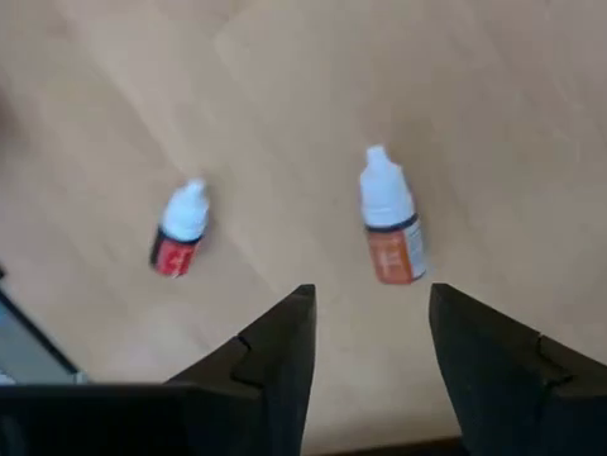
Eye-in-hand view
Suppose the image were accidentally flipped horizontally. Would the small bottle seen at (387,204) then show up to the right or left of the red label seen at (176,253)?
1. right
2. left
Answer: 2
If the image is rotated 180 degrees, which side of the small bottle seen at (387,204) does the red label seen at (176,253) end up on: left or right?
1. right
2. left
Answer: 1
